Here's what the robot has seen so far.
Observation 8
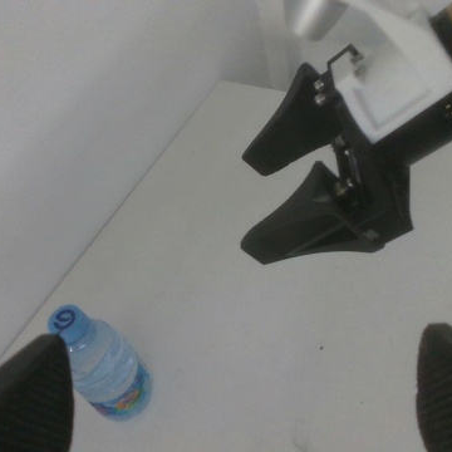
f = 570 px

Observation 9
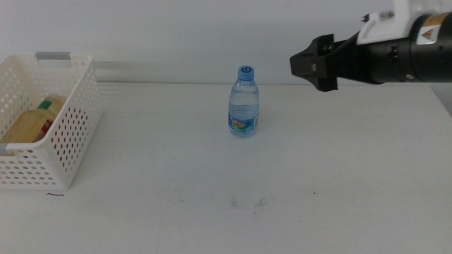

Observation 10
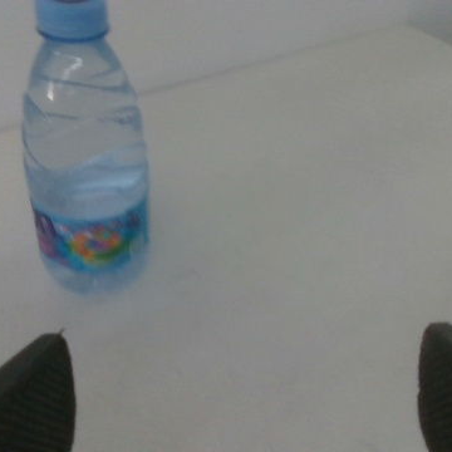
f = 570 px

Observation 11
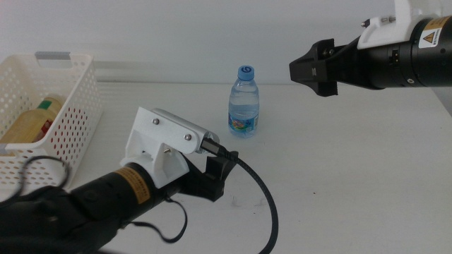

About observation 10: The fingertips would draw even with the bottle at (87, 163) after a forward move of 6.7 in.
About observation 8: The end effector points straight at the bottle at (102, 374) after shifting 4.5 in to the left and 9.4 in down.
